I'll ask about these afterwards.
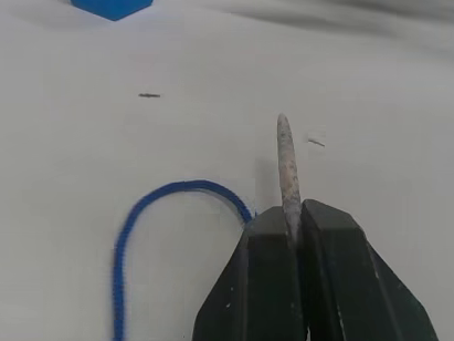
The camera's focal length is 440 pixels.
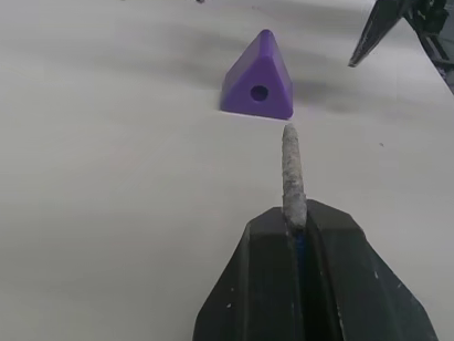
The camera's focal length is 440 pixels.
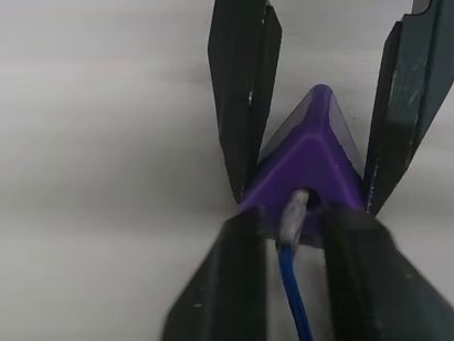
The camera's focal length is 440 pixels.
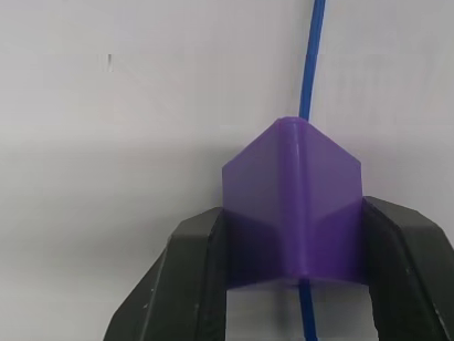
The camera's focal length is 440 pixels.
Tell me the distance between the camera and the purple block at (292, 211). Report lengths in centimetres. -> 7.7 cm
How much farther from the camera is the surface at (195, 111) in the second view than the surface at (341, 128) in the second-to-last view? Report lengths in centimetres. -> 6.0 cm
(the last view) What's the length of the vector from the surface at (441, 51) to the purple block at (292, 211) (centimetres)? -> 6.3 cm
